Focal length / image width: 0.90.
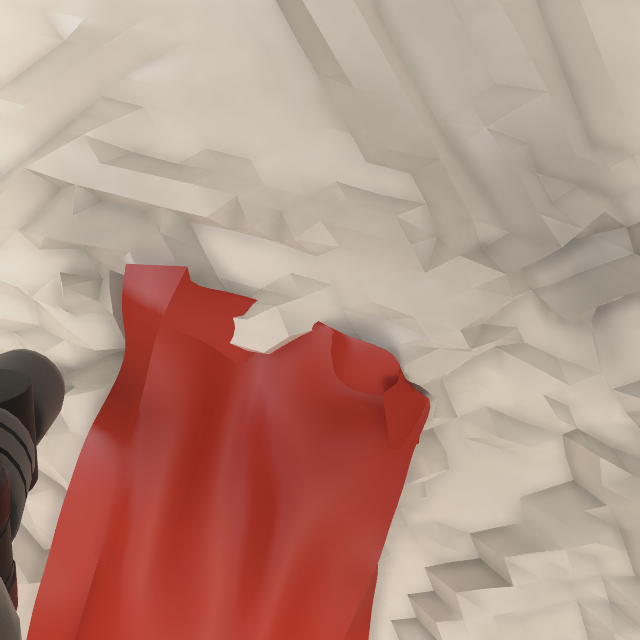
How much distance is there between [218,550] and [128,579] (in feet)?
0.099

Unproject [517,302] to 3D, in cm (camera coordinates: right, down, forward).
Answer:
(6.8, -0.6, 20.0)

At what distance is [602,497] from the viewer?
21.0 cm

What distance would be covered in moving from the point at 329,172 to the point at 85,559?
0.153m

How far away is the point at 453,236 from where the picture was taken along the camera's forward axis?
184 millimetres

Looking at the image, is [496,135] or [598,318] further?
[598,318]

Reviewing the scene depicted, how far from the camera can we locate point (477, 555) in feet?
0.750

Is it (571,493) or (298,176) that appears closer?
(298,176)

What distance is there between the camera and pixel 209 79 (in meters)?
0.187

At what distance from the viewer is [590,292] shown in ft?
0.631

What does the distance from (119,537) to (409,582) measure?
0.117 meters

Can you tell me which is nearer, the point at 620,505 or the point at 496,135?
the point at 496,135

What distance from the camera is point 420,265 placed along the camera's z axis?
0.186m

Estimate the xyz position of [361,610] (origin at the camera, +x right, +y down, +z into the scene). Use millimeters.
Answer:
(15, 107, 214)

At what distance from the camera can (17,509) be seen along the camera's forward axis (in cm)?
10.4

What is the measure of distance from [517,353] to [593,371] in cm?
2.8

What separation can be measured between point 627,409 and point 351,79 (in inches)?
5.86

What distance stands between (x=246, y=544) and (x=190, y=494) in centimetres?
2.6

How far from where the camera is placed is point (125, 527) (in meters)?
0.190

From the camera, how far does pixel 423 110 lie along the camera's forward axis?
177mm

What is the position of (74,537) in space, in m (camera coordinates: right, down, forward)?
(-0.082, 0.073, 0.194)
